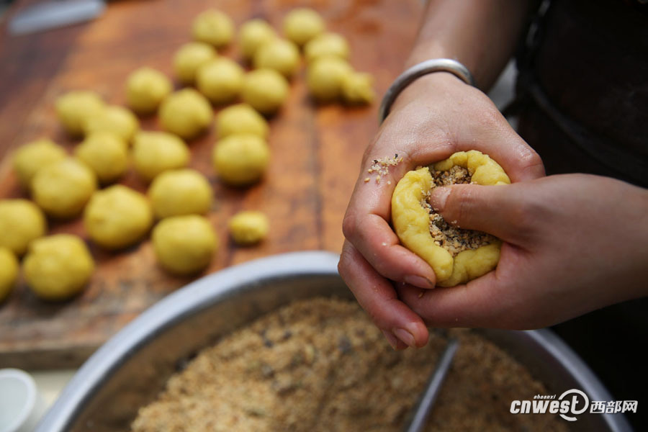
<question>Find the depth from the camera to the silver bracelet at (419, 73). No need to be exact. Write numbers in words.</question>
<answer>Sixteen inches.</answer>
